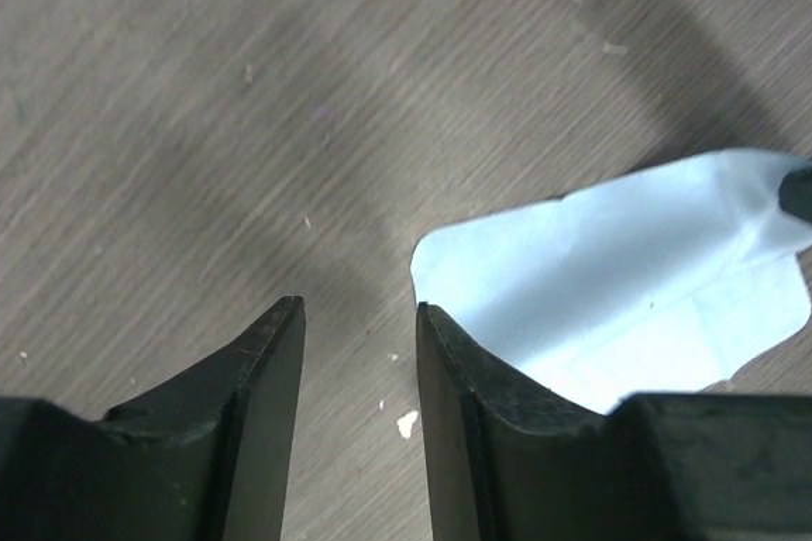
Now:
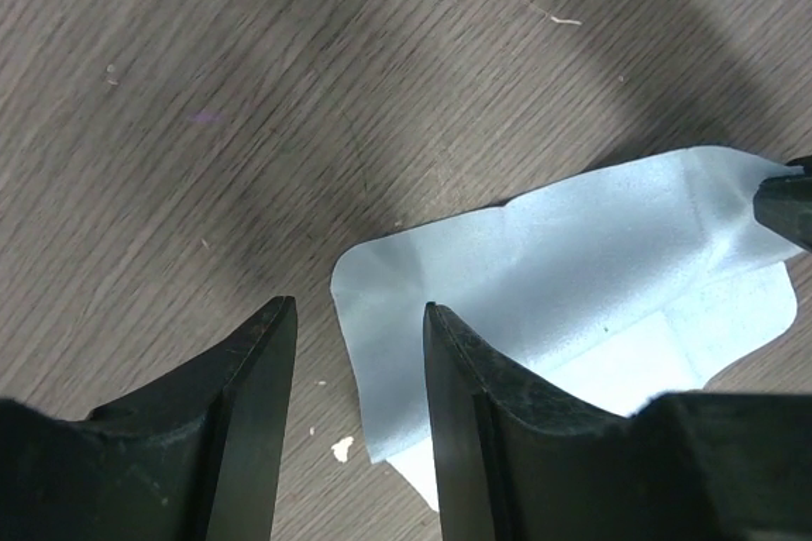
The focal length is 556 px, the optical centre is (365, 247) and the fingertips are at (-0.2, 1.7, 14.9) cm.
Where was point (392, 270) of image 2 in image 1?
[464, 253]
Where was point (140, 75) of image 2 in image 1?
[272, 74]
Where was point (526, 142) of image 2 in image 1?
[582, 146]
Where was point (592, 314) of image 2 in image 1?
[640, 291]
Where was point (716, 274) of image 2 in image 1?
[745, 261]
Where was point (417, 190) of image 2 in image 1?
[491, 183]
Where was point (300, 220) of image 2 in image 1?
[391, 204]
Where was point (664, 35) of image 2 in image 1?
[694, 64]
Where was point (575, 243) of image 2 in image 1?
[621, 233]
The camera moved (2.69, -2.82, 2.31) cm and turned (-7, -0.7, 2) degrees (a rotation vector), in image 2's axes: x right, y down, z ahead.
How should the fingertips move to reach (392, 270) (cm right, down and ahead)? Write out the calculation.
In image 1: (464, 253)
Lens distortion: small
Without the rotation = (464, 253) rotated by (7, 0.7, -2) degrees = (471, 181)
Parallax in y = 181 - 270 = -89 px
Pixels from centre = 181 - 247 = -66 px
Depth = (focal length * move down - pixels from centre * move ahead) / parallax = (556 * (-2.82) - (-66) * 2.31) / (-89) = (-1567.92 - (-152.46)) / (-89) = -1415.46 / (-89) = 15.9 cm
Right of the camera = (x - centre x) * depth / focal length = (392 - 365) * 15.9 / 556 = 0.8 cm
Down from the camera = (y - centre y) * depth / focal length = (270 - 247) * 15.9 / 556 = 0.7 cm
Offset = (right, down, depth) - fingertips = (0.8, 0.7, 15.9) - (-0.2, 1.7, 14.9) = (1.0, -1.0, 1.0) cm
Between the fingers? maybe
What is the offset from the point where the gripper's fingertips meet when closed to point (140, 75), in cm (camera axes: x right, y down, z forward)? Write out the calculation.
In image 1: (272, 74)
Lens distortion: small
Without the rotation = (272, 74) rotated by (7, 0.7, -2) degrees = (267, 0)
Parallax in x = 267 - 140 = 127 px
Pixels from centre = 267 - 365 = -98 px
Depth = (focal length * move right - pixels from centre * move ahead) / parallax = (556 * 2.69 - (-98) * 2.31) / 127 = (1495.64 - (-226.38)) / 127 = 1722.02 / 127 = 13.6 cm
Right of the camera = (x - centre x) * depth / focal length = (140 - 365) * 13.6 / 556 = -5.5 cm
Down from the camera = (y - centre y) * depth / focal length = (75 - 247) * 13.6 / 556 = -4.2 cm
Offset = (right, down, depth) - fingertips = (-5.5, -4.2, 13.6) - (-0.2, 1.7, 14.9) = (-5.3, -5.9, -1.3) cm
Between the fingers? no
